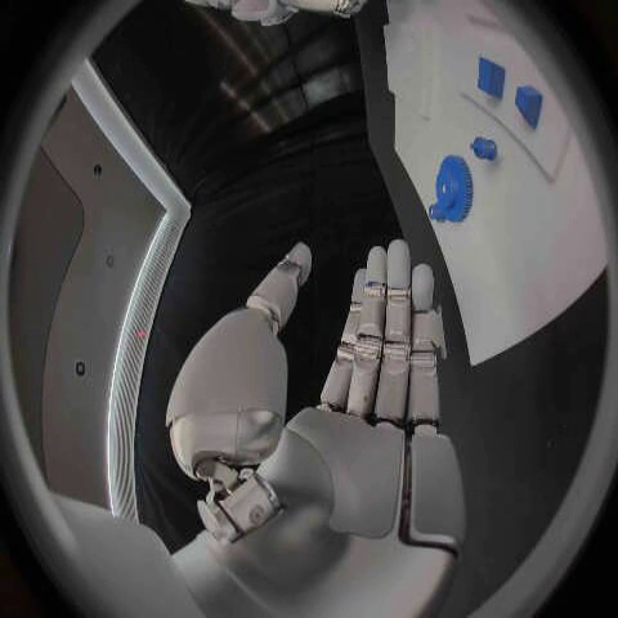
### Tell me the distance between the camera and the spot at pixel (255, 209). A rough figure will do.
around 106 cm

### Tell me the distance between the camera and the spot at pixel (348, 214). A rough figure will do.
around 82 cm

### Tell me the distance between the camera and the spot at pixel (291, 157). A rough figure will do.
around 111 cm

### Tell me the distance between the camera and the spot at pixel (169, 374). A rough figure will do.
around 96 cm

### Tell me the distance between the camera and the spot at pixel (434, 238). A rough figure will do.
around 23 cm

